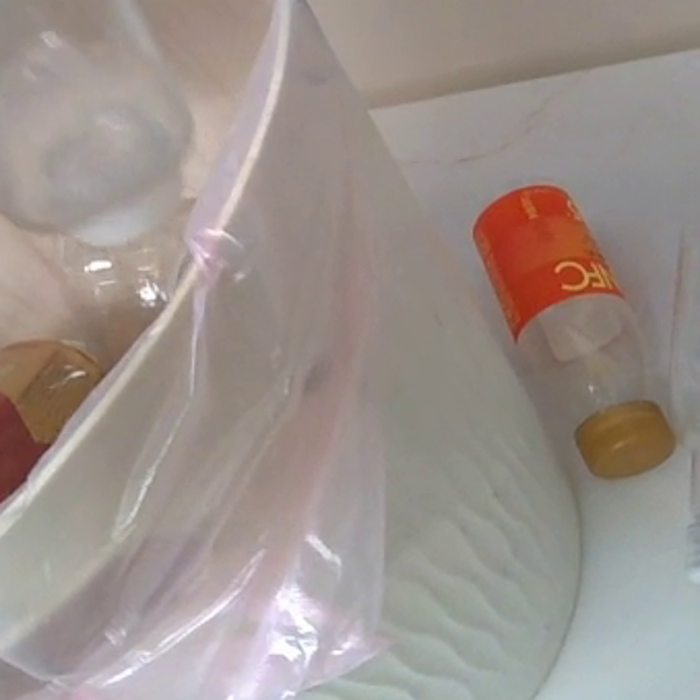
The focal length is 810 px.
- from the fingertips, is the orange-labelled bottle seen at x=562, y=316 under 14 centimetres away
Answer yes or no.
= no
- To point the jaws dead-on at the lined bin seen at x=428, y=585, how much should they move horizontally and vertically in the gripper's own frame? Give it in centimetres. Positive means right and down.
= (3.7, 13.1)
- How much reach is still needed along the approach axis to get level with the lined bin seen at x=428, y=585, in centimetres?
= 10.8
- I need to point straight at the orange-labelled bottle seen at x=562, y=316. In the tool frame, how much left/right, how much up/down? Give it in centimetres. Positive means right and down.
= (12.1, 12.8)
